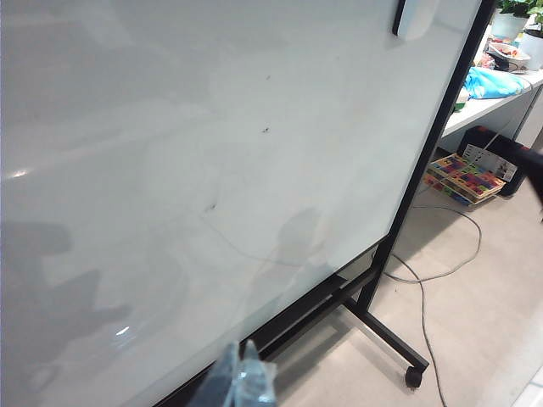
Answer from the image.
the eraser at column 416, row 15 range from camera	563 mm
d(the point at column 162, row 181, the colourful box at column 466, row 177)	2090 mm
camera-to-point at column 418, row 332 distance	1427 mm
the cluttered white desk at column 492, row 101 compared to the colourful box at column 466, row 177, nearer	the cluttered white desk
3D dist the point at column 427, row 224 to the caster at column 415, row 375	911 mm
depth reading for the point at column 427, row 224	1943 mm
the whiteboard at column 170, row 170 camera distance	415 mm
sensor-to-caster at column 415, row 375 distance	1208 mm
